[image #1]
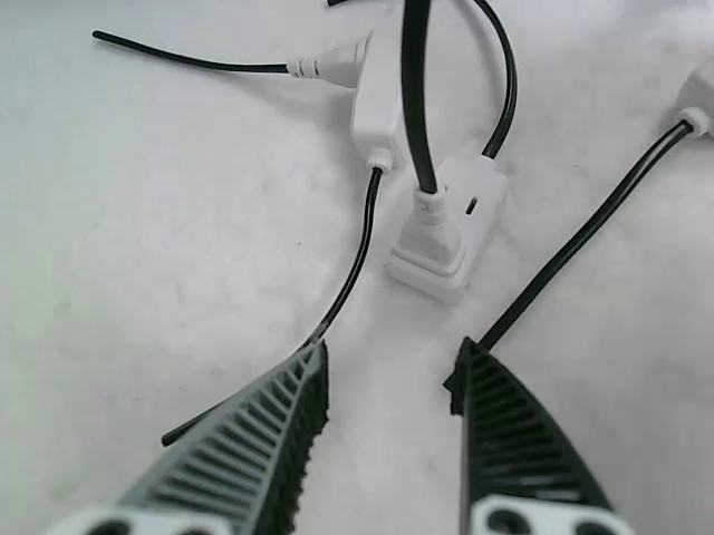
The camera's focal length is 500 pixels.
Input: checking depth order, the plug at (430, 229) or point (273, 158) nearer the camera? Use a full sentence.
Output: Of the plug at (430, 229) and point (273, 158), nearest the camera position is the plug at (430, 229).
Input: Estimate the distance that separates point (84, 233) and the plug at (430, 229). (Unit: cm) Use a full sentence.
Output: The actual distance between point (84, 233) and the plug at (430, 229) is close to 16.7 centimeters.
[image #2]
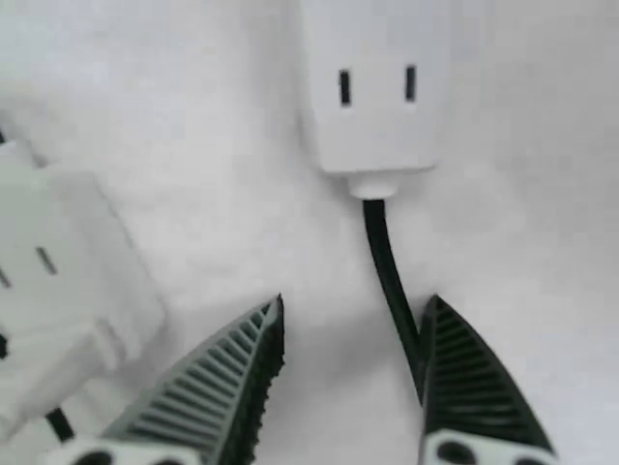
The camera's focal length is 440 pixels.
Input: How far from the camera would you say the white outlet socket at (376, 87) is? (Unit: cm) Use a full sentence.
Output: Measured from the camera, the white outlet socket at (376, 87) is 10.0 centimeters away.
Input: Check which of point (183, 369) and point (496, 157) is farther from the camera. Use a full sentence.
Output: Of point (183, 369) and point (496, 157), the more remote from the camera is point (496, 157).
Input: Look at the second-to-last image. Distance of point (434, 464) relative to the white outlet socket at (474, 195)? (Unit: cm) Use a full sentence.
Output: The white outlet socket at (474, 195) and point (434, 464) sit about 9.8 centimeters from each other.
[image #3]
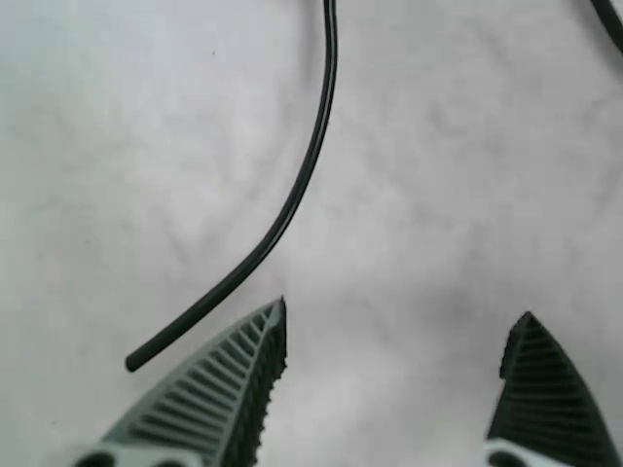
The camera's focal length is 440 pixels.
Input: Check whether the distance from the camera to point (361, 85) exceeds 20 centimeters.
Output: no
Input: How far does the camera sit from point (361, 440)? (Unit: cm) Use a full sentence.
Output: The camera is separated from point (361, 440) by 15.3 centimeters.
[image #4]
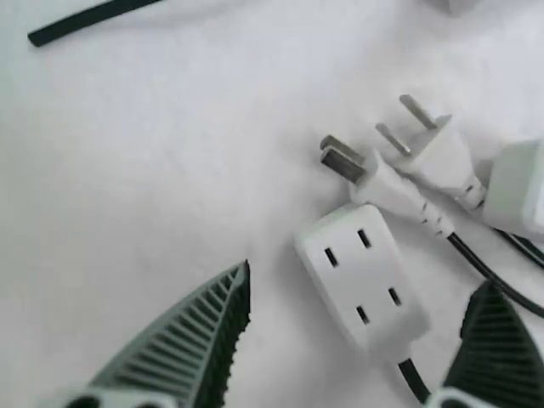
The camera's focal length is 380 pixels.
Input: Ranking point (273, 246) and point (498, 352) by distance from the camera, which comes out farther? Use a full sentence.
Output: Between point (273, 246) and point (498, 352), the object deeper in the scene is point (273, 246).
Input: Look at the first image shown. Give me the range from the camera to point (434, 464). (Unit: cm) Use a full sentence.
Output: Seen from the camera, point (434, 464) lies at a depth of 17.6 centimeters.
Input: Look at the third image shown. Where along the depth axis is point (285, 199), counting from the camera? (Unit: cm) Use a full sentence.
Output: The estimated depth of point (285, 199) from the camera is 14.7 centimeters.
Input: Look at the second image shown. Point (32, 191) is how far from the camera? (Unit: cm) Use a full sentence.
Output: From where the picture was taken, point (32, 191) is about 11.9 centimeters away.
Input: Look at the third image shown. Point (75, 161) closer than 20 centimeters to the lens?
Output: yes
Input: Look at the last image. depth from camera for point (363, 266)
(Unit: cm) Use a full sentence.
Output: The camera's distance to point (363, 266) comes out to 13.0 centimeters.
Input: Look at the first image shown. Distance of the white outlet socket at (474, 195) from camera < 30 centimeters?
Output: yes
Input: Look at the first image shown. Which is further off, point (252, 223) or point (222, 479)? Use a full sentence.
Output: Of point (252, 223) and point (222, 479), the more remote from the camera is point (252, 223).
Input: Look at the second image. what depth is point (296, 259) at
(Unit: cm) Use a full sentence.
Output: Point (296, 259) appears at a camera distance of 13.0 centimeters.
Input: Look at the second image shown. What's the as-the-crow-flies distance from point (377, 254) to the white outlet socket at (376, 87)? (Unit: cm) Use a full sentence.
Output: The white outlet socket at (376, 87) lies at a distance from point (377, 254) of about 4.6 centimeters.
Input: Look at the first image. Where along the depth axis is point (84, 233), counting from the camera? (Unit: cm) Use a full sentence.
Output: The estimated depth of point (84, 233) from the camera is 23.4 centimeters.
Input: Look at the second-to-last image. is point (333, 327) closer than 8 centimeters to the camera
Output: no
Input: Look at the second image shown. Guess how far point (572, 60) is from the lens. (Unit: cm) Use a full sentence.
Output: Point (572, 60) appears at a camera distance of 10.6 centimeters.
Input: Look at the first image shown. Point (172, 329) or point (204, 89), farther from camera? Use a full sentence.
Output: Checking point (172, 329) against point (204, 89), the farther from the camera turns out to be point (204, 89).
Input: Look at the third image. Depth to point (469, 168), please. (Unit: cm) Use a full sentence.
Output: Measured from the camera, point (469, 168) is 14.0 centimeters away.
